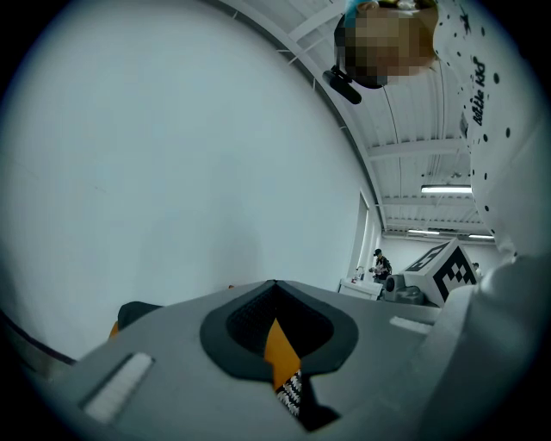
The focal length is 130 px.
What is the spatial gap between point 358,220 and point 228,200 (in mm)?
2637

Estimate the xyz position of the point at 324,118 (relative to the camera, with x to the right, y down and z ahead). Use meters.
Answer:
(0.524, -1.065, 1.119)

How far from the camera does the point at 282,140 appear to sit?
2.466 ft

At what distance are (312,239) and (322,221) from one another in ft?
0.649

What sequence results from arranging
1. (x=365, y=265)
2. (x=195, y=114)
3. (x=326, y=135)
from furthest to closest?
1. (x=365, y=265)
2. (x=326, y=135)
3. (x=195, y=114)

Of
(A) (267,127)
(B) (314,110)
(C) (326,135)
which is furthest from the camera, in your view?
(C) (326,135)

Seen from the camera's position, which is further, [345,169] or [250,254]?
[345,169]

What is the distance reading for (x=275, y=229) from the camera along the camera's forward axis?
2.430 feet

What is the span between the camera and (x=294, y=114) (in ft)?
2.678

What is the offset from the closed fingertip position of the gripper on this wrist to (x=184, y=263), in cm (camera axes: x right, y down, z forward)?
(-36.2, 12.4, 33.0)

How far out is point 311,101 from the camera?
3.185 ft

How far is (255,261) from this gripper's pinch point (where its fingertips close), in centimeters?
58.3

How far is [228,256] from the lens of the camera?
0.563 metres

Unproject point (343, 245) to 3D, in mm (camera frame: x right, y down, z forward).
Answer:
(840, 323, 1446)

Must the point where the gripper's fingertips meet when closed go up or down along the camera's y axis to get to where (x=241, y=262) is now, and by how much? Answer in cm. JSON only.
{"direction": "down", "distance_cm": 15.6}

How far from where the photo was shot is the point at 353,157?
5.478 feet

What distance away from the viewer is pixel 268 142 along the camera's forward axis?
2.230 ft

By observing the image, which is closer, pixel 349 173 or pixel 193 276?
pixel 193 276

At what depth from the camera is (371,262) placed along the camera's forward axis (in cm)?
344.4

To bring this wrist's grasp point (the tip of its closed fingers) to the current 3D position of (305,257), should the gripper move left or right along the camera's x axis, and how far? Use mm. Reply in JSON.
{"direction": "right", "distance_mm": 222}

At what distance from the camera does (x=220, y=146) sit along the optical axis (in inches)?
20.21

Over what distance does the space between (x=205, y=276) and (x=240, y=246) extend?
8.22 inches

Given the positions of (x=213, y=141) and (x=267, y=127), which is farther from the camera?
(x=267, y=127)

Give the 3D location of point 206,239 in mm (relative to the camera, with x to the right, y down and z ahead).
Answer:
(-282, 82, 498)

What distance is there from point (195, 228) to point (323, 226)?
3.167 feet

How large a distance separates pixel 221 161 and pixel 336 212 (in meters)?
1.148

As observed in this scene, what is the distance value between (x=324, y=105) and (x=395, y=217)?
4.494m
